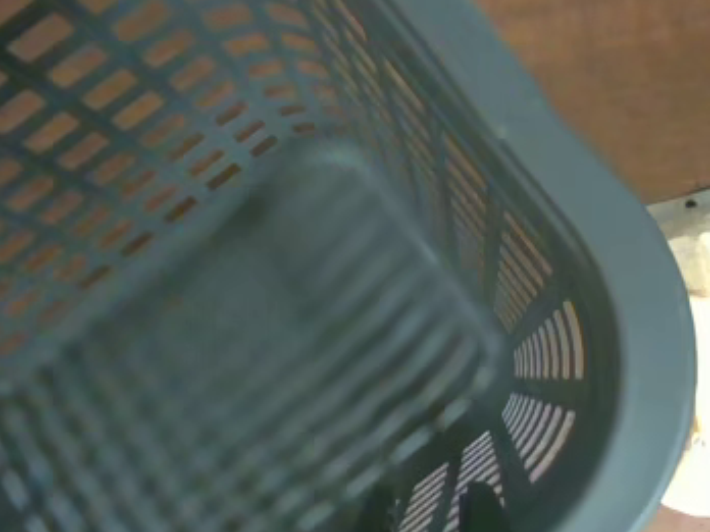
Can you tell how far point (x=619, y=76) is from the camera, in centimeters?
Maybe 45 cm.
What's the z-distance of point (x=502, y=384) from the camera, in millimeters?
Around 406 mm.
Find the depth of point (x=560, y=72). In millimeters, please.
The camera is 459 mm from point (x=560, y=72).
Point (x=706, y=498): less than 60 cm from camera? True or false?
true
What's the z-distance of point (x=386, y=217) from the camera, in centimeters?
About 45 cm from the camera.
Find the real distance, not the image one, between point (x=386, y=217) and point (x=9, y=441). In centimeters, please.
Roughly 30 cm in a straight line.
